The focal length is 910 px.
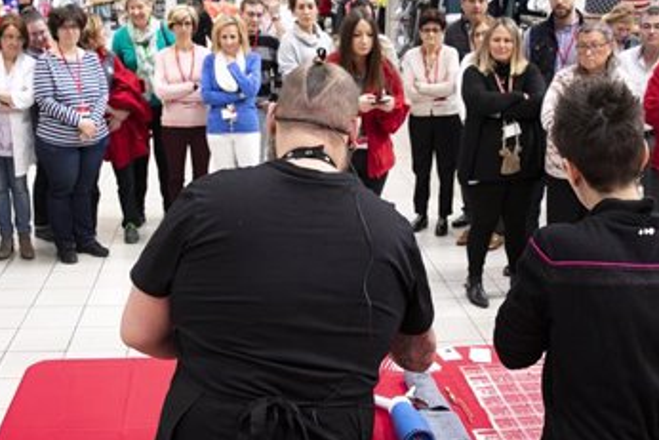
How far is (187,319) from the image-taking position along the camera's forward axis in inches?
62.8

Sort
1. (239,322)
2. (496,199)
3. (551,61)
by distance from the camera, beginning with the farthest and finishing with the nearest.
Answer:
(551,61), (496,199), (239,322)

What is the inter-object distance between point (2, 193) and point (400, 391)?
427cm

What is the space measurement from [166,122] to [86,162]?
0.61 meters

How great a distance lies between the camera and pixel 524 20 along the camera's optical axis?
9.58 m

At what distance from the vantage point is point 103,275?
5.87 m

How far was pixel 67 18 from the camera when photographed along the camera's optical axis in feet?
18.7

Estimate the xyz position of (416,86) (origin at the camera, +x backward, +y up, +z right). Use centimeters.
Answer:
(-615, 90, 58)

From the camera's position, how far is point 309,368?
5.17ft

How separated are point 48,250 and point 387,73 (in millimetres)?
2738

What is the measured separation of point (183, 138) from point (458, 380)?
155 inches

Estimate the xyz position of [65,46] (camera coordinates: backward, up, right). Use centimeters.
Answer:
(-575, 110, -167)

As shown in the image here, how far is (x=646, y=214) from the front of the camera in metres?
1.78

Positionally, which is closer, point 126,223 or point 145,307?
point 145,307

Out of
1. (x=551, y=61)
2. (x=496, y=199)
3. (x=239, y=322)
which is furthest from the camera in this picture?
(x=551, y=61)

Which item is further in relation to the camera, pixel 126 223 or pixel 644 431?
pixel 126 223

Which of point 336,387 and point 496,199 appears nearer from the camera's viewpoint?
point 336,387

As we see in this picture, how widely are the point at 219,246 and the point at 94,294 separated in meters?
4.18

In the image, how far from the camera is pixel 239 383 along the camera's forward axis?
1569mm

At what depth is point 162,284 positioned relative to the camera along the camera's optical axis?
1625 millimetres

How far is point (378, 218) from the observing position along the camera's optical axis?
165 centimetres

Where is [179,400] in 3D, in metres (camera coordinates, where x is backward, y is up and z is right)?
(-1.62, -0.32, -0.27)

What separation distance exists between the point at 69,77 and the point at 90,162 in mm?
585
